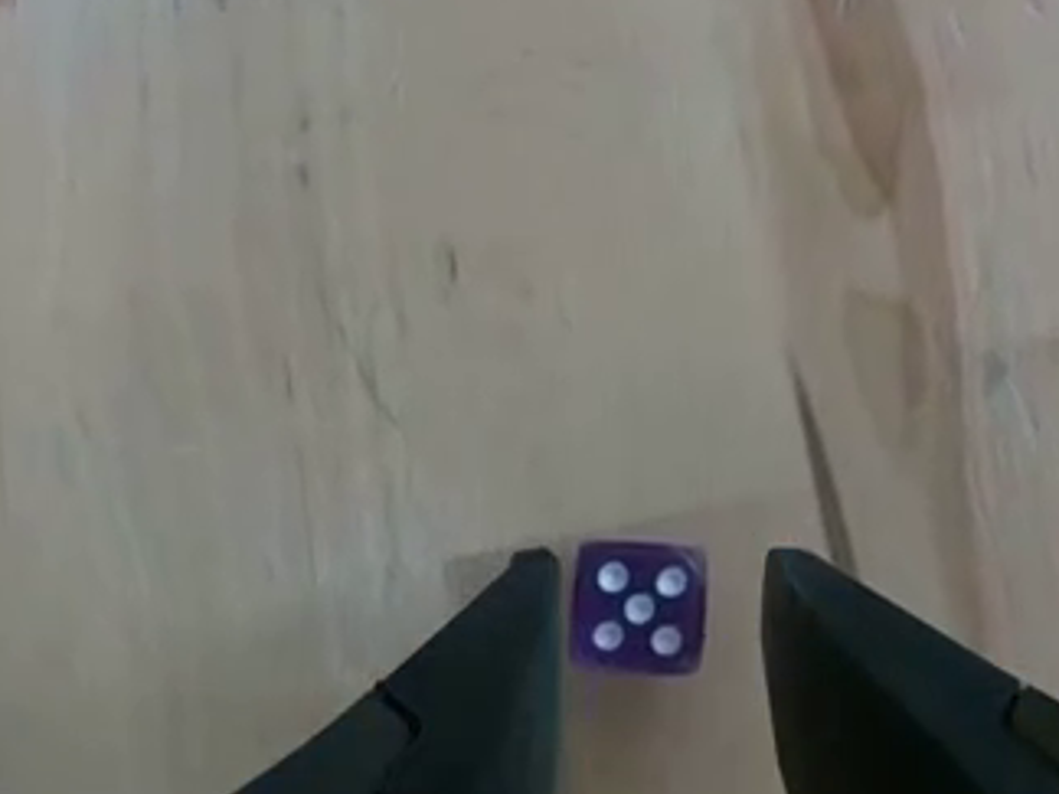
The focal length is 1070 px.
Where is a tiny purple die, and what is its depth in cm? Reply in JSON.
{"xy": [638, 596], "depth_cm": 11.0}
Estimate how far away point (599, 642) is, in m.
0.11
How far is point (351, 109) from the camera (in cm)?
13.2
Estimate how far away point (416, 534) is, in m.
0.12
